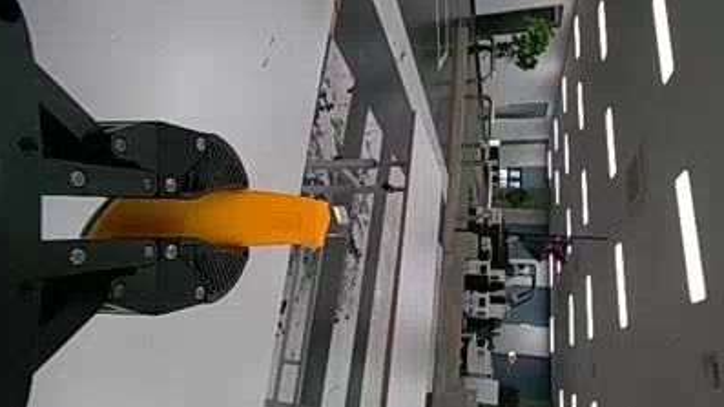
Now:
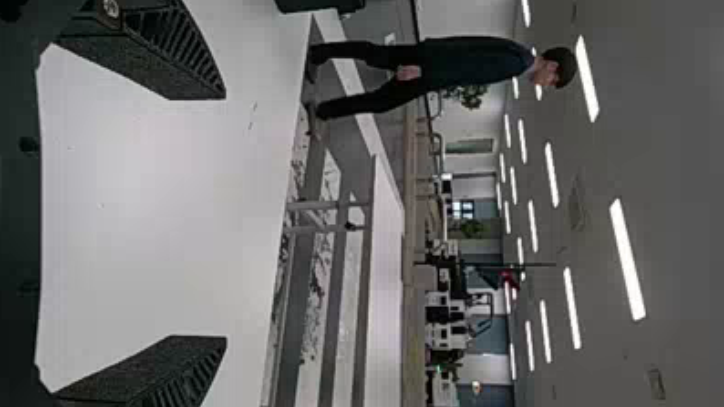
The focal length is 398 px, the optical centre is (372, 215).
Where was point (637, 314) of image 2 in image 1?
[696, 296]
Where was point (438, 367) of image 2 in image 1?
[474, 335]
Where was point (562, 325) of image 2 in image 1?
[609, 302]
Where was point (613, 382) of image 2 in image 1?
[660, 364]
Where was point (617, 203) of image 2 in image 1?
[685, 175]
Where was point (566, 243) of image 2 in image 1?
[620, 217]
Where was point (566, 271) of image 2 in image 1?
[618, 245]
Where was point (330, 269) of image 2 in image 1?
[368, 231]
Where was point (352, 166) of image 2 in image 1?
[394, 125]
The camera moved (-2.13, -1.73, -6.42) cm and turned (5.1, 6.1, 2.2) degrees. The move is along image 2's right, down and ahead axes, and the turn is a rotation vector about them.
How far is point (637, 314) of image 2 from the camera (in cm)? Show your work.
Same point in image 1: (696, 296)
Lens distortion: small
Corrected for the turn = (696, 296) rotated by (-5.1, -6.1, -2.2) degrees = (640, 315)
Parallax in x = 640 - 637 = 3 px, too small to triangulate
Estimated depth ≈ 383.2 cm
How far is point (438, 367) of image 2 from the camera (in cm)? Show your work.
Same point in image 1: (474, 335)
Lens distortion: small
Corrected for the turn = (474, 335) rotated by (-5.1, -6.1, -2.2) degrees = (437, 368)
Parallax in x = 437 - 438 = -1 px, too small to triangulate
Estimated depth ≈ 899.4 cm
